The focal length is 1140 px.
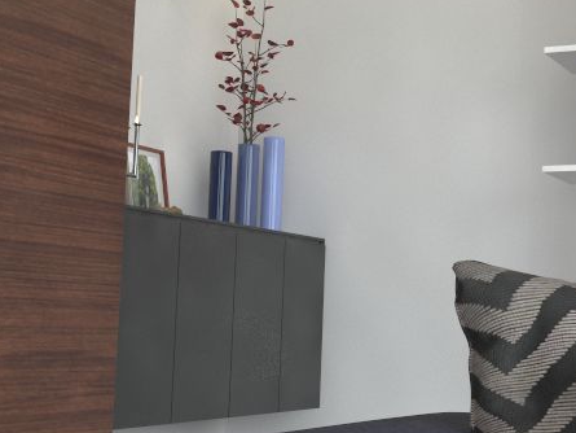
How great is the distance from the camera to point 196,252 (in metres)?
3.33

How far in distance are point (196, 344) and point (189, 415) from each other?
0.20 m

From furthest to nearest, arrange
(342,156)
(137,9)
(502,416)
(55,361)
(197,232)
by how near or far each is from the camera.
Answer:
(342,156), (137,9), (197,232), (55,361), (502,416)

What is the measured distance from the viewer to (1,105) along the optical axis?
2640 mm

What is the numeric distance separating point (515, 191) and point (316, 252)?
2.36ft

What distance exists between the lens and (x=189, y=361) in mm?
3293

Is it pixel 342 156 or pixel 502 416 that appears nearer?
pixel 502 416

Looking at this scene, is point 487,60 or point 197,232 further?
point 487,60

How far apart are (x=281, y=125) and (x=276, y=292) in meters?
0.74

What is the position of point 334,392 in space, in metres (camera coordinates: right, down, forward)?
(0.16, 0.60, 3.94)

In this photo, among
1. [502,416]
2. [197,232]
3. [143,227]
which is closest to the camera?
[502,416]

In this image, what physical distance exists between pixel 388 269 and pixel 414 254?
107mm

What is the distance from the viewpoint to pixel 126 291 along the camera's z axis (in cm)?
306

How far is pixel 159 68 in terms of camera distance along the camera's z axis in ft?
12.6

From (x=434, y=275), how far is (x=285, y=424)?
2.50ft

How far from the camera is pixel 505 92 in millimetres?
3731

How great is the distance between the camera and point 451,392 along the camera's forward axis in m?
3.72

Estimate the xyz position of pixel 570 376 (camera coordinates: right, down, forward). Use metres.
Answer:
(0.29, 0.17, 1.17)

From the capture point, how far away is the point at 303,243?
3.85 meters

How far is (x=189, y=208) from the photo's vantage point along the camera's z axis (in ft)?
13.1

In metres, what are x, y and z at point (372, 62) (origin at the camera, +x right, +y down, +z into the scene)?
(0.29, -0.54, 4.00)

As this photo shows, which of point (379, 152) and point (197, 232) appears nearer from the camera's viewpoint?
point (197, 232)

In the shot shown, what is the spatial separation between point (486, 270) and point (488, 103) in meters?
2.56
